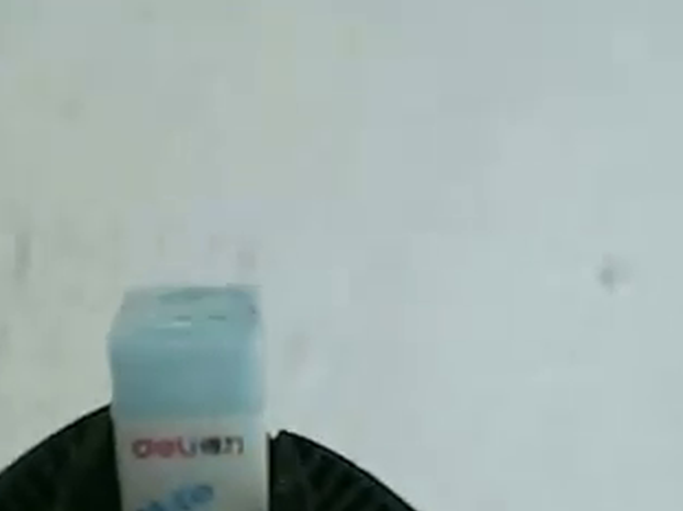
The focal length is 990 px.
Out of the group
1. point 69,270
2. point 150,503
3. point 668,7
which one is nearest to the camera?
point 150,503

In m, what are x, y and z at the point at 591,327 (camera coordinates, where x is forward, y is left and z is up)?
(0.413, -0.101, -0.030)

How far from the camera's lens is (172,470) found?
0.397ft

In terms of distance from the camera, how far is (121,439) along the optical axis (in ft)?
0.39

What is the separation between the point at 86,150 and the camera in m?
0.35

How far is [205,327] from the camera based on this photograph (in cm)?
12.0

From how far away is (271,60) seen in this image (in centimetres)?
38.6

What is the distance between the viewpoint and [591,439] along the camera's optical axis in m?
0.40

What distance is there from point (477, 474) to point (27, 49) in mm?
227

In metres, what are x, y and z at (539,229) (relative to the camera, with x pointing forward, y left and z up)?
(0.415, -0.080, 0.010)

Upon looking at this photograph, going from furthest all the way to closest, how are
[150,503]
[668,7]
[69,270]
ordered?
[668,7] → [69,270] → [150,503]

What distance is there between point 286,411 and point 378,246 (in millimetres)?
75

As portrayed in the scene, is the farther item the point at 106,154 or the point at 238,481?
the point at 106,154

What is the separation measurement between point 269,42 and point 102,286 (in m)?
0.12

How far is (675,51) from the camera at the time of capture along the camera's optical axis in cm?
47.0

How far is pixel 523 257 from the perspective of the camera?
40.8 centimetres

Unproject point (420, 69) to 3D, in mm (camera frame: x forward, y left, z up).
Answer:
(413, -32, 76)

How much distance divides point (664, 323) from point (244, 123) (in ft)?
0.64

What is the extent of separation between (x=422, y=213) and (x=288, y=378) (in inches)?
3.48

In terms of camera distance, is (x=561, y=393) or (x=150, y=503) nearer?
(x=150, y=503)

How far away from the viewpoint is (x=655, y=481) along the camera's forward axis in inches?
15.98

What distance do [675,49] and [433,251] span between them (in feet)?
0.54

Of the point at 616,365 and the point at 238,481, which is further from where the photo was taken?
the point at 616,365
